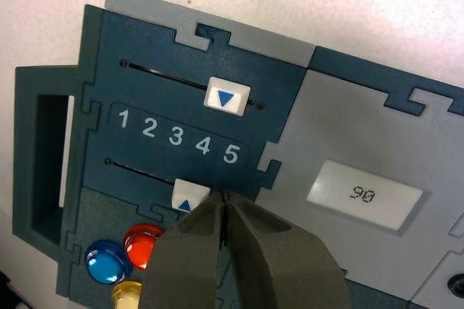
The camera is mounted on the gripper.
the display long side	49 mm
d(the twin top slider at (226, 99), the red button at (142, 245))	101 mm
farther object (the red button | the twin top slider)	the red button
